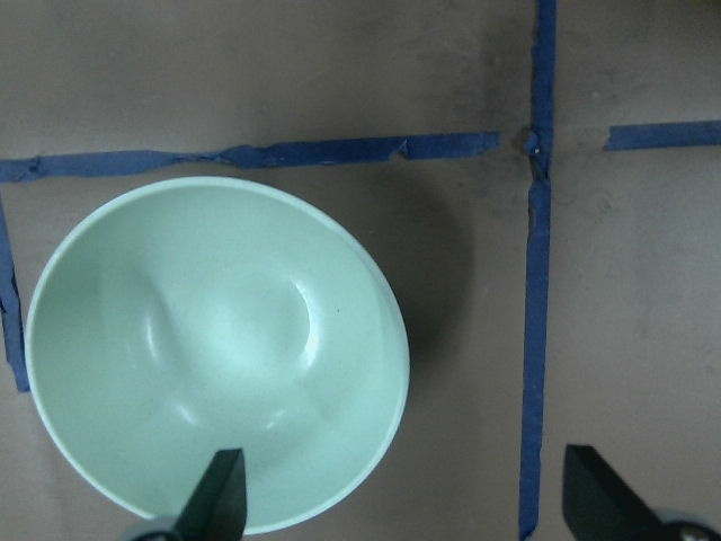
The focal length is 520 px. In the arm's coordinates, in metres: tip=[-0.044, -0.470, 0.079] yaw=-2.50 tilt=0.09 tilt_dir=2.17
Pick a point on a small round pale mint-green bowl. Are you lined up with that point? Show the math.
Small round pale mint-green bowl: at (208, 316)
Going straight down, the gripper lands at: (397, 420)
Error right in the picture: about -0.080 m
Error up in the picture: about 0.027 m
Picture right, in the arm's axes = (cos(yaw), sin(yaw)) = (cos(-2.50), sin(-2.50)) = (-0.801, -0.598)
Picture up, in the arm's axes = (-sin(yaw), cos(yaw)) = (0.598, -0.801)
Move = error right * picture right + error up * picture up = -0.080 * (-0.801, -0.598) + 0.027 * (0.598, -0.801) = (0.080, 0.026) m
Target = tip + move = (-0.044, -0.470) + (0.080, 0.026) = (0.036, -0.444) m
Distance to move = sqrt(0.080^2 + 0.026^2) = 0.084 m
Lined up (within 0.02 m)? 0.084 >= 0.02, so no
